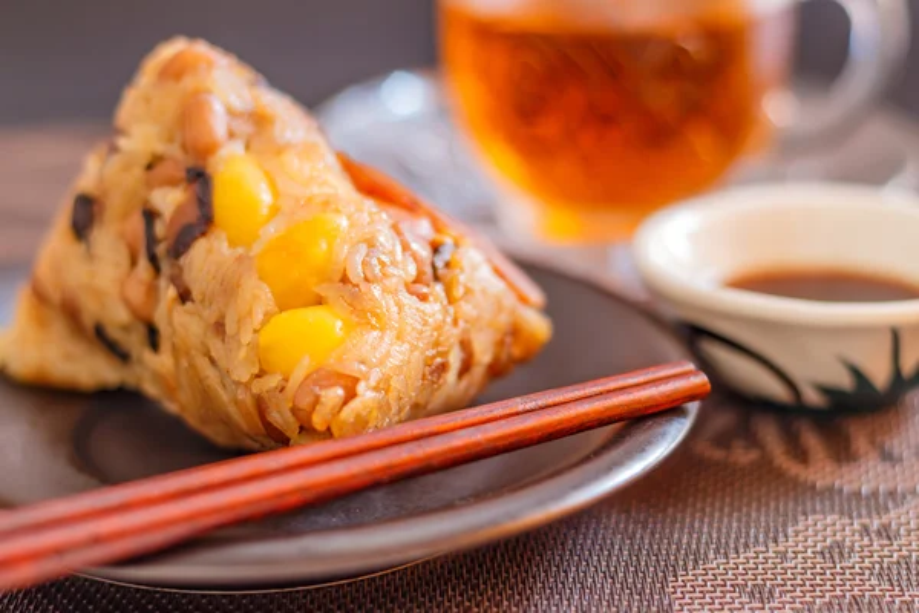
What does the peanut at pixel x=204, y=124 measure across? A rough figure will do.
about 8 mm
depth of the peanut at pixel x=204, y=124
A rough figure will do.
about 318 mm
